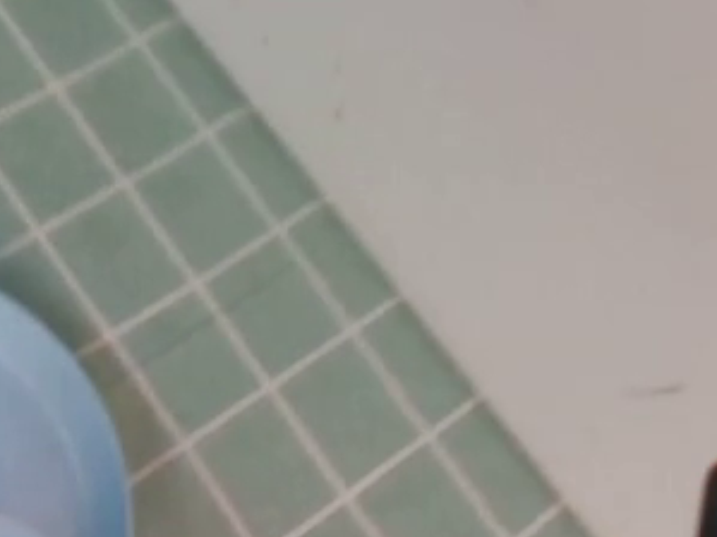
Query: Report the point-to-point distance between the point at 183,291 and the point at 152,180. (in meters) No need to be exact. Answer in a sentence.
Result: distance from the point at 183,291 to the point at 152,180 is roughly 0.05m
Query: Determine whether the point at 101,286 is positioned at a distance of less than 0.78m from the camera.
Result: yes
Query: Ranking the point at 183,291 and the point at 600,281 by distance from the camera, which comes out farther? Answer in a sentence.
Result: Comparing how far the point at 183,291 and the point at 600,281 are from the camera, the farther is the point at 183,291.
Query: am i right that the point at 648,118 is further from camera than the point at 152,180
Result: no
Query: What's the camera depth reading for the point at 94,104, in meters? No need to be exact. Answer in a sentence.
Result: Looking through the camera, the point at 94,104 is about 0.58m away.
Query: depth of the point at 358,483
(in meters) No need to be exact. Answer in a sentence.
Result: As far as I can tell, the point at 358,483 is 0.55m from the camera.
Query: What is the direct line distance between the point at 648,118 and the point at 101,286, in meters? No need to be exact. Tell me briefly.
Result: Straight-line distance, the point at 648,118 to the point at 101,286: 0.22m.
